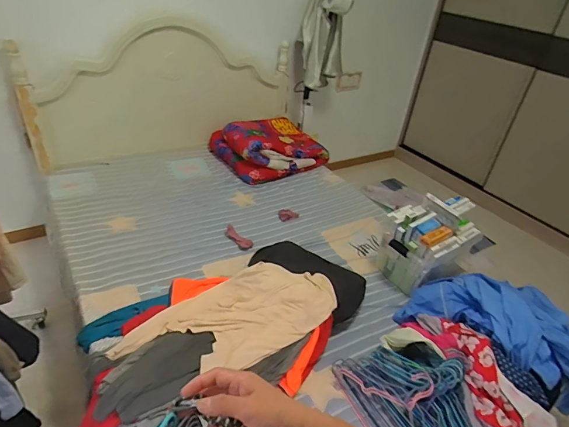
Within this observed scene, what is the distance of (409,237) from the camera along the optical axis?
1.433 m

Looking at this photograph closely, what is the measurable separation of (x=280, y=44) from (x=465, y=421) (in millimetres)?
2150

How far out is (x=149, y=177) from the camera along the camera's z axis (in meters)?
2.019

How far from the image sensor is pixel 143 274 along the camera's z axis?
153.9 centimetres

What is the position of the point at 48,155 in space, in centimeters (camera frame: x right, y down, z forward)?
(-120.5, -29.4, 195.0)

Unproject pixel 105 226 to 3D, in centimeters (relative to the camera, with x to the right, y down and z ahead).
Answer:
(-80.4, 5.7, 171.4)

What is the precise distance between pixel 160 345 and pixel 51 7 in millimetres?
1590

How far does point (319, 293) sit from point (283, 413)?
90.8cm

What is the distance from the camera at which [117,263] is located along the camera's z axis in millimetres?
1584

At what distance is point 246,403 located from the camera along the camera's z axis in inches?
16.26

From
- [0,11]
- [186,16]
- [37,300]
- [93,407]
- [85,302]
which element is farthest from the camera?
[186,16]

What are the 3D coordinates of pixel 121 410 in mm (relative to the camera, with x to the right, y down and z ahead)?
(-429, 520, 1002)

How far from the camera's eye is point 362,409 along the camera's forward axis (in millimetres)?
1121

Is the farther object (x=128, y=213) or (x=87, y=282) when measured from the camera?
(x=128, y=213)

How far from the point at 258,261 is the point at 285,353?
40.2 cm

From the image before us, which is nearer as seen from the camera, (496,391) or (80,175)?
(496,391)

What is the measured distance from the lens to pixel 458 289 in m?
1.353

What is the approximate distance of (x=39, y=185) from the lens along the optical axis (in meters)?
2.033

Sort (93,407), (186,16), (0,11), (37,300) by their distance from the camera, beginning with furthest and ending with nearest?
(186,16), (37,300), (0,11), (93,407)

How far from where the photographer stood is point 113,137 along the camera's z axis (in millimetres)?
2156

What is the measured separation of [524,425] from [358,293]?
0.628m

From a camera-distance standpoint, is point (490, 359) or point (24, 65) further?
point (24, 65)

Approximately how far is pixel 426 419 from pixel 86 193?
1.693 metres
